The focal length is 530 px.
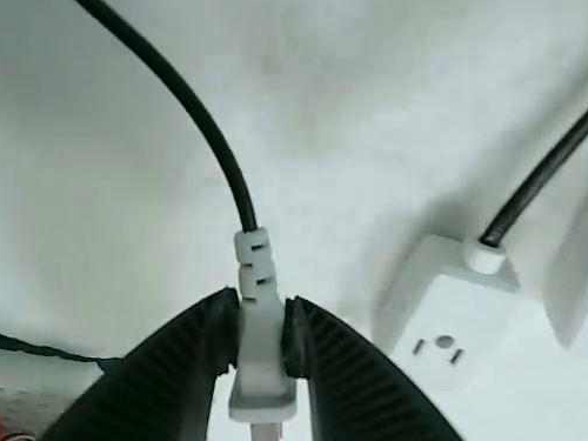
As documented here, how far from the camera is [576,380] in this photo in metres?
0.187

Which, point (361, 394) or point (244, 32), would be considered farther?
point (244, 32)

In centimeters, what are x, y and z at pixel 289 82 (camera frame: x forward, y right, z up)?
(13.9, -0.1, 3.5)

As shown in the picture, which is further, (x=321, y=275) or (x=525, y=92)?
(x=321, y=275)

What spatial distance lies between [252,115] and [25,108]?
0.216ft

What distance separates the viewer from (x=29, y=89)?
14.8cm

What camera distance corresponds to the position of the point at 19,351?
0.214 m

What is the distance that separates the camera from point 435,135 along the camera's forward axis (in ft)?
0.468

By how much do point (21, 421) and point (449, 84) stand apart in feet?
0.681

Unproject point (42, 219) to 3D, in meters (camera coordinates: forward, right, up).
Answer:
(0.174, -0.083, 0.000)

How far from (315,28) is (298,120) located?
0.079 feet

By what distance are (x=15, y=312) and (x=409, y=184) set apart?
15.5 centimetres

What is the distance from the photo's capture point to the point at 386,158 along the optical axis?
5.81 inches

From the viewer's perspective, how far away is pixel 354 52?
133mm

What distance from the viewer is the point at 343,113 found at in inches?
5.59

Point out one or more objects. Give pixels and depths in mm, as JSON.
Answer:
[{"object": "white two-prong plug", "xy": [259, 367], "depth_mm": 122}]

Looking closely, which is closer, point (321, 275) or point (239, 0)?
point (239, 0)

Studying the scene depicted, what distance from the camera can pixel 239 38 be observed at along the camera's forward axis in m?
0.134
